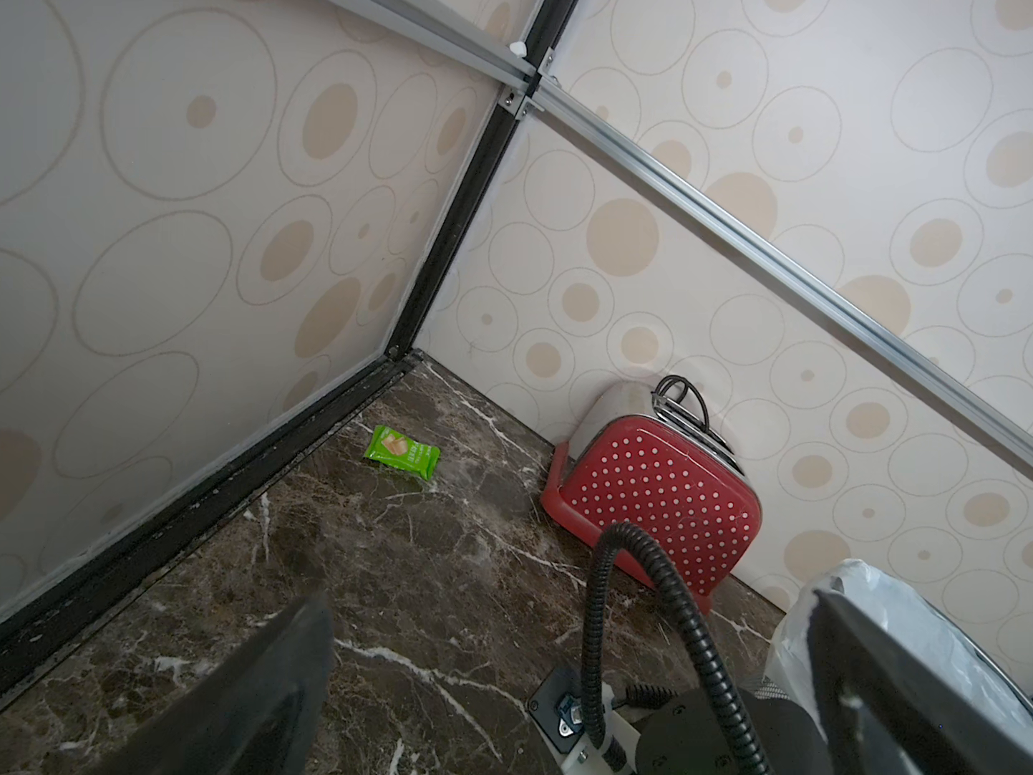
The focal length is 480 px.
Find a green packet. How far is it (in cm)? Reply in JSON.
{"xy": [395, 448], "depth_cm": 58.2}
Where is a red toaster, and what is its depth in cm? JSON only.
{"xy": [643, 465], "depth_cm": 61.3}
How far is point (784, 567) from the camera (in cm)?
83.3
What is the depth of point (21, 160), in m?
0.202
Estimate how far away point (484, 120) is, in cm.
64.3
